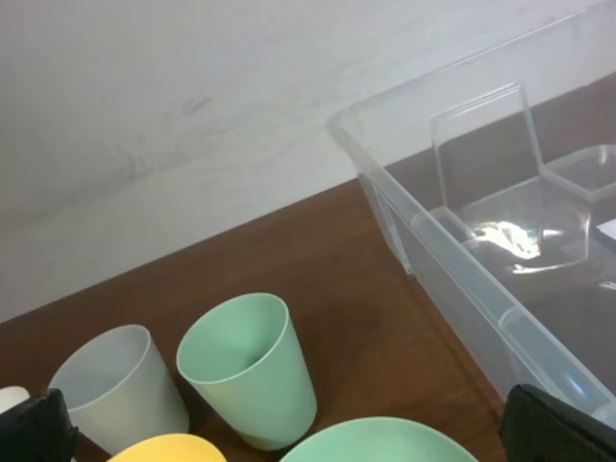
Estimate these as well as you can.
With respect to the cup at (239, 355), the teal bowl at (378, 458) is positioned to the right in the frame.
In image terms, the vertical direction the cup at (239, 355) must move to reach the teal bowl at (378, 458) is down.
